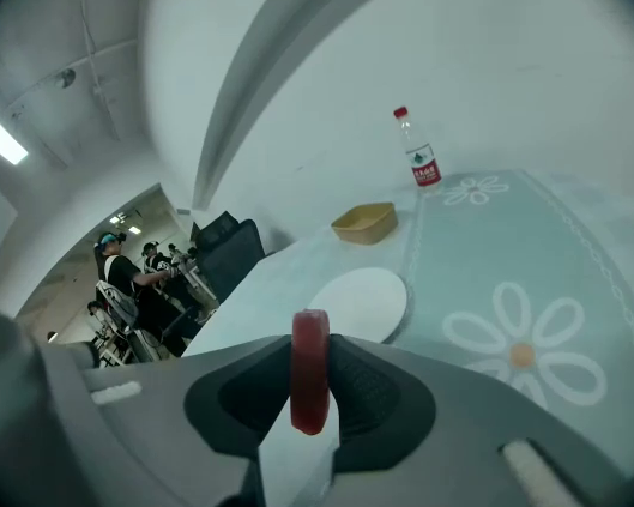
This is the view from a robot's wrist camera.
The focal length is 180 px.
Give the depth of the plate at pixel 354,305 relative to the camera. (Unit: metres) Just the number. 0.254
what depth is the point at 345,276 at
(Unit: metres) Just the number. 0.316
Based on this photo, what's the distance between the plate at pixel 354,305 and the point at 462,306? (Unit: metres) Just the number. 0.139
